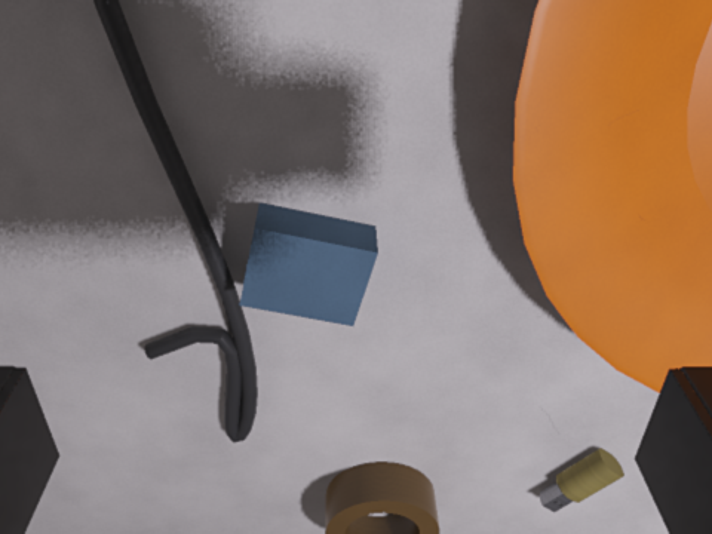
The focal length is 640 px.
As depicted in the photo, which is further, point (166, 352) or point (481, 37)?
point (166, 352)

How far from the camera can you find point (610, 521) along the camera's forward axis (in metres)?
0.302

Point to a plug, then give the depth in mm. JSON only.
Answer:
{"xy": [582, 479], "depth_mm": 267}

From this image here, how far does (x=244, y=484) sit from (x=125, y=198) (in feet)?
0.484

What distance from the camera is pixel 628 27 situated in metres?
0.157

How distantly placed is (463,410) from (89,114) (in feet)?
0.567

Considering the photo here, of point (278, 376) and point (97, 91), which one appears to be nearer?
point (97, 91)

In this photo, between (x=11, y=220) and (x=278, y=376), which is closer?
(x=11, y=220)

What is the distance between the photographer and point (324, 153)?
0.189 m

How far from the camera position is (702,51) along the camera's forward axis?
6.70 inches

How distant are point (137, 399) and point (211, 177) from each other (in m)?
0.107

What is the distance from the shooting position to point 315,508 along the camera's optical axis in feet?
0.962

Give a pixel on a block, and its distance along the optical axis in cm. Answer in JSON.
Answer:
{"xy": [309, 264], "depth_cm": 19.4}

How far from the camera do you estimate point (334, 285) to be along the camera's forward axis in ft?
0.651

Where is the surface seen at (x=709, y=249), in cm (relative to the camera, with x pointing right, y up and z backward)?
(11.0, 0.5, -20.4)

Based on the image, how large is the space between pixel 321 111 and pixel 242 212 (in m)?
0.042

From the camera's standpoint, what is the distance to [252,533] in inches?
11.99

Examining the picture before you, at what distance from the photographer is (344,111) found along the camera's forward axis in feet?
0.595

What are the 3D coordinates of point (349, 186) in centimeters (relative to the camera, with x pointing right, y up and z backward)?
(-0.2, 2.5, -19.5)
